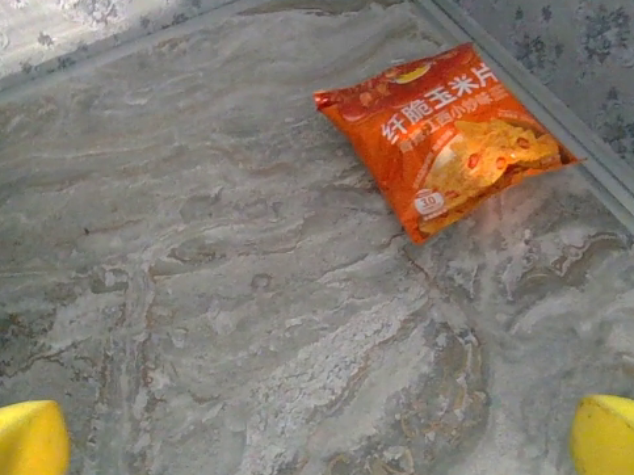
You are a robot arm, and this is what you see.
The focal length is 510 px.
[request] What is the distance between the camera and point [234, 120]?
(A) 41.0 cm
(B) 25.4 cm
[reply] (A) 41.0 cm
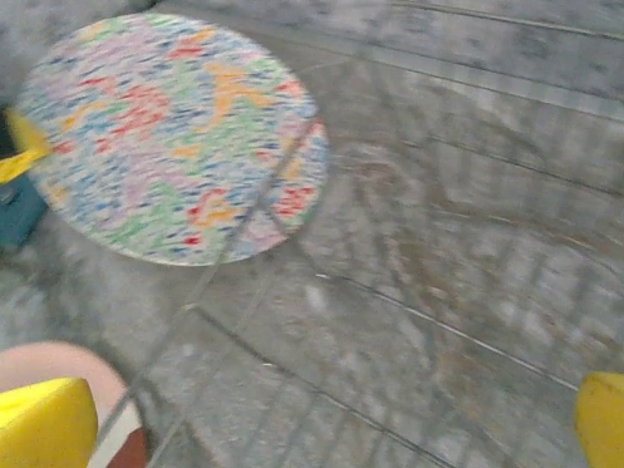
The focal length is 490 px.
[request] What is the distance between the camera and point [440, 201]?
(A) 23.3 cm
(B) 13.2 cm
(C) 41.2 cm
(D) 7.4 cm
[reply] (C) 41.2 cm
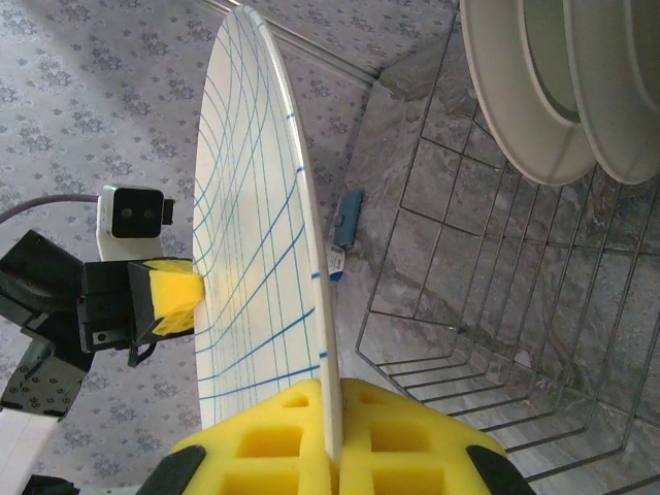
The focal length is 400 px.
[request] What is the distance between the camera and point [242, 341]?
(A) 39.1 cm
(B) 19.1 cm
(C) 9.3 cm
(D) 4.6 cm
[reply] (B) 19.1 cm
